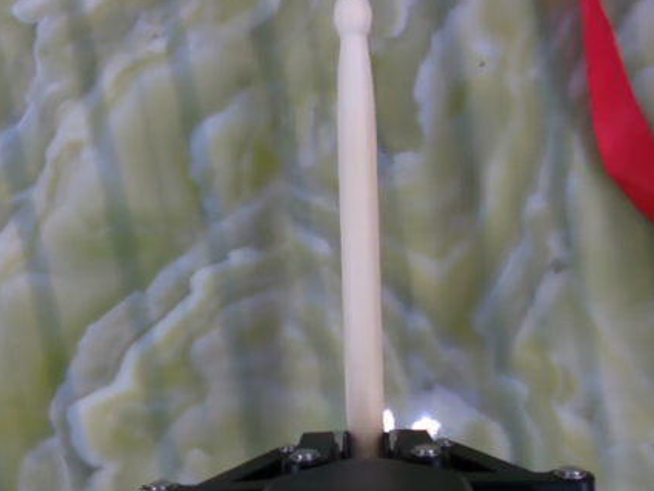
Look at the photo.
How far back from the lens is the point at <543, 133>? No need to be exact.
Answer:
Looks like 31 cm.
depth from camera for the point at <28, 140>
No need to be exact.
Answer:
Somewhere near 32 cm.
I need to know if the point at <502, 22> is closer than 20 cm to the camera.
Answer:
no
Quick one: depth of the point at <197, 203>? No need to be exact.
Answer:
The point at <197, 203> sits about 32 cm away.
